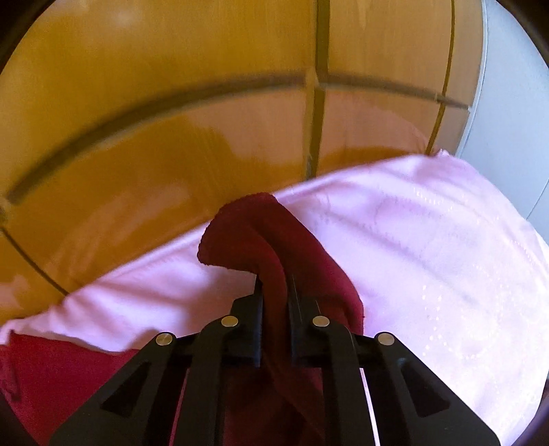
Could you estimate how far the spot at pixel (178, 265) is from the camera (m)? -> 0.194
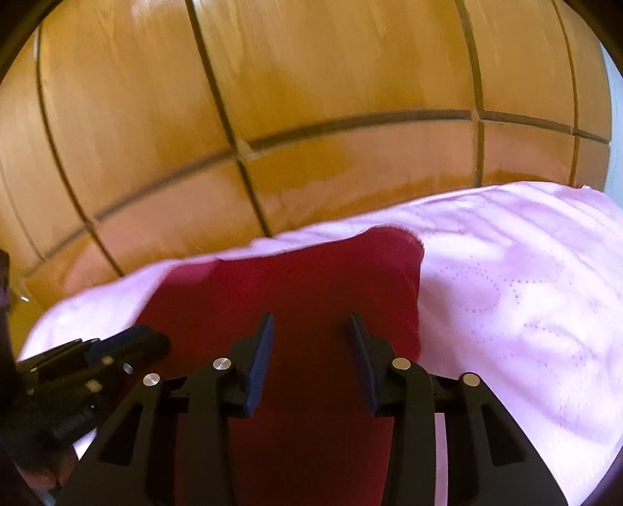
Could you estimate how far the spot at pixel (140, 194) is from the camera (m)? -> 0.324
